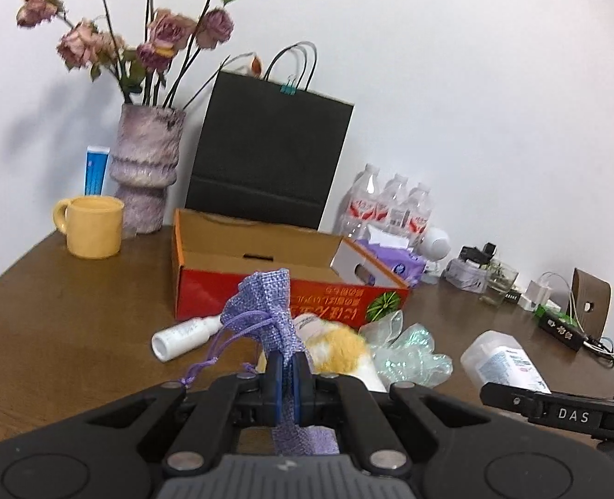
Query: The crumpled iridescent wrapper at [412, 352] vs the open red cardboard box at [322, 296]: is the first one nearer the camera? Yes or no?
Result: yes
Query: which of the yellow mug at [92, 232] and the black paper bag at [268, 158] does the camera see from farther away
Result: black paper bag
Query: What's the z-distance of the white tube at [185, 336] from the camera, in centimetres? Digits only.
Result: 32.0
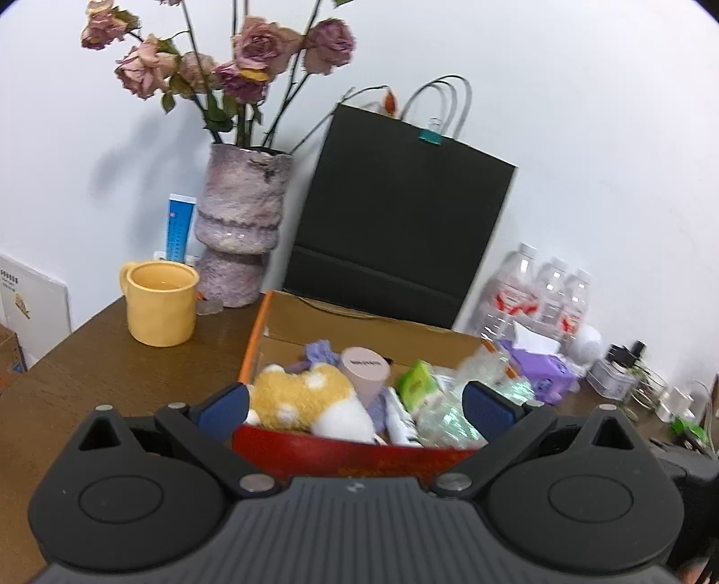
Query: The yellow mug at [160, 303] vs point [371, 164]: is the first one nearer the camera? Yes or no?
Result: yes
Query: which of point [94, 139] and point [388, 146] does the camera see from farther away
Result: point [94, 139]
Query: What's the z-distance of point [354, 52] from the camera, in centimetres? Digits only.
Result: 43.3
